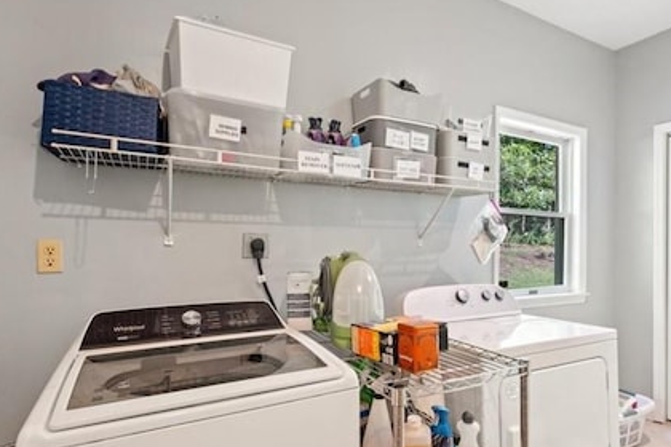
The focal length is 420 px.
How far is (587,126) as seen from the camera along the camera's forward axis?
2951 millimetres

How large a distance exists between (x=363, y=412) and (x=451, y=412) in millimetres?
352

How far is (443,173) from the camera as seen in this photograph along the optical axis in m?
1.95

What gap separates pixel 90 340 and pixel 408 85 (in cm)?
155

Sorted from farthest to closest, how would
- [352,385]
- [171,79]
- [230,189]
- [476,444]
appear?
[230,189]
[171,79]
[476,444]
[352,385]

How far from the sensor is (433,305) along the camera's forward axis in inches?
75.0

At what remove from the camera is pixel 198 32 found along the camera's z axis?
144 cm

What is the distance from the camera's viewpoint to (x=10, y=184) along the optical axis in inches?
59.3

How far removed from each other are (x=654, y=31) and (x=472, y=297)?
2.54 metres

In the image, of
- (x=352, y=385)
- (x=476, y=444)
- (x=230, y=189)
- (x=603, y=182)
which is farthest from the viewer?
(x=603, y=182)

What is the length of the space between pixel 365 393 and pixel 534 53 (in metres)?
2.45

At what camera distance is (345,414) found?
0.98 metres

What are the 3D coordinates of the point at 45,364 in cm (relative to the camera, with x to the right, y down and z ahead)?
(-97, 48, 151)

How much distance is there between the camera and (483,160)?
79.1 inches

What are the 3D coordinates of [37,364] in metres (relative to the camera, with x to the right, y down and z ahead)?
(-0.99, 0.48, 1.50)

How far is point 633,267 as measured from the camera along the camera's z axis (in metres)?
2.97

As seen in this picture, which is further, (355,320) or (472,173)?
(472,173)

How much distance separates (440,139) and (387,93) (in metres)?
0.35

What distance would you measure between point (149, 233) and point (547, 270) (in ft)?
8.34

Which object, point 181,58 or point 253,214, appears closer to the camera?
point 181,58

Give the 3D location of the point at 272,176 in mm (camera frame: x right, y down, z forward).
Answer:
(-245, -187, 1759)

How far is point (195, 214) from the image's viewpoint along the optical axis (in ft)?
5.64

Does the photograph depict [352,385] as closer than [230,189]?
Yes
